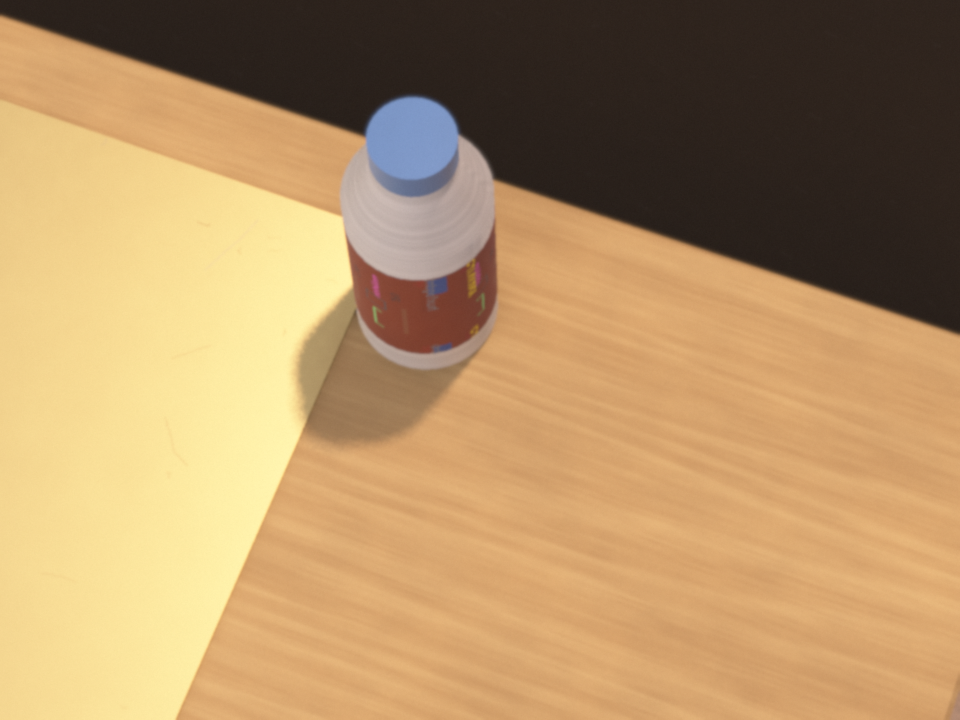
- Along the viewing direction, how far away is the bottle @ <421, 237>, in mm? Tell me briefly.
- Depth: 911 millimetres.
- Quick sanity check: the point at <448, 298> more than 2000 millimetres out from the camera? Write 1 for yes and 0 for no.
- 0
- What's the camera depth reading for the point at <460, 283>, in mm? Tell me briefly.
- I'd say 943 millimetres.
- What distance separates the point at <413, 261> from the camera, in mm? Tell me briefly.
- That's 918 millimetres.
